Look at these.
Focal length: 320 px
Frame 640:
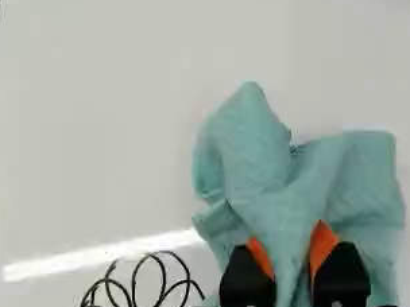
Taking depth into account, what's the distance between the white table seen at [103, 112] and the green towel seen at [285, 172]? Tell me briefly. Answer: 211 millimeters or so.
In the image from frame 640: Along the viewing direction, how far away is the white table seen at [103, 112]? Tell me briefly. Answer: The camera is 325 millimeters from the white table seen at [103, 112].
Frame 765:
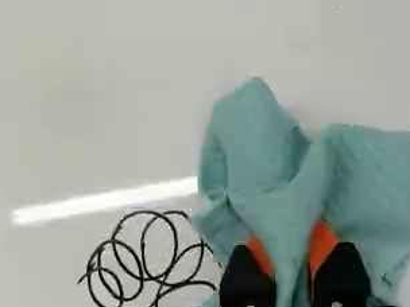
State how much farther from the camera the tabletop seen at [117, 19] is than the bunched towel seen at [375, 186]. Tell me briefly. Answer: Looks like 126 millimeters.
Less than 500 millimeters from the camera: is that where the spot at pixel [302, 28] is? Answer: yes
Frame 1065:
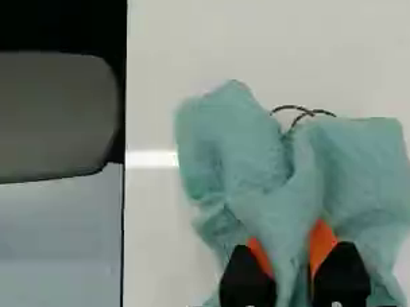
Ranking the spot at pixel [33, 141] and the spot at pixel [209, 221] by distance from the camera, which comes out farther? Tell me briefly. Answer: The spot at pixel [33, 141], it's more distant.
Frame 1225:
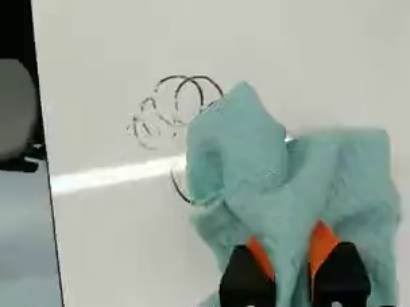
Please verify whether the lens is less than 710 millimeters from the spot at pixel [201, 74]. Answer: yes
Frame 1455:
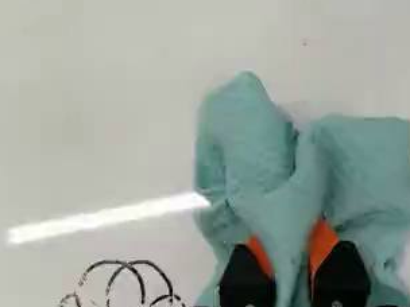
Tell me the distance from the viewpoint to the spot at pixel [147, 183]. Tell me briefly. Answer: It's about 241 millimeters away.
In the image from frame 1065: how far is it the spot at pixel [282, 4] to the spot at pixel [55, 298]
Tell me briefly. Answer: approx 1103 millimeters
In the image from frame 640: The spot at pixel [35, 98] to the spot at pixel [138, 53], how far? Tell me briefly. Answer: I'd say 101 millimeters.
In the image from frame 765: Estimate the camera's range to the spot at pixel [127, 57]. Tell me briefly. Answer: That's 274 millimeters.
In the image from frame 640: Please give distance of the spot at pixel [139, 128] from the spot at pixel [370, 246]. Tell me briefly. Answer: Around 220 millimeters, point to point.
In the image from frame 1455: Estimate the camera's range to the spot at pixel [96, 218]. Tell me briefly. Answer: Estimated at 243 millimeters.
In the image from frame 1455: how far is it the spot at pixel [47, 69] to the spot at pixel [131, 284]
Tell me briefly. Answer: That's roughly 174 millimeters.
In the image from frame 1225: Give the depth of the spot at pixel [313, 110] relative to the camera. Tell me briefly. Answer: It's about 271 millimeters away.
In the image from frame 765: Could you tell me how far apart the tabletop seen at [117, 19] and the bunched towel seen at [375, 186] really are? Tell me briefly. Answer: Best guess: 233 millimeters.
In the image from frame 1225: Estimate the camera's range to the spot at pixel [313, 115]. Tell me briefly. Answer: 270 millimeters or so.
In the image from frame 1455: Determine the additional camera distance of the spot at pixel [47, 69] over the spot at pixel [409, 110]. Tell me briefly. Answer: Looks like 79 millimeters.
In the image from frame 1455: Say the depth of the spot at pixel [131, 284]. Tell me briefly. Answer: Maybe 224 millimeters.
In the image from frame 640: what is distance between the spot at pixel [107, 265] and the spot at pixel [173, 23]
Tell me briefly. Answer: roughly 233 millimeters
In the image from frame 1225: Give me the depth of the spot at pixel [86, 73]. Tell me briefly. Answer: That's 331 millimeters.
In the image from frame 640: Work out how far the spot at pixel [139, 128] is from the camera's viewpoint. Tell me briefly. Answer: The spot at pixel [139, 128] sits about 309 millimeters away.
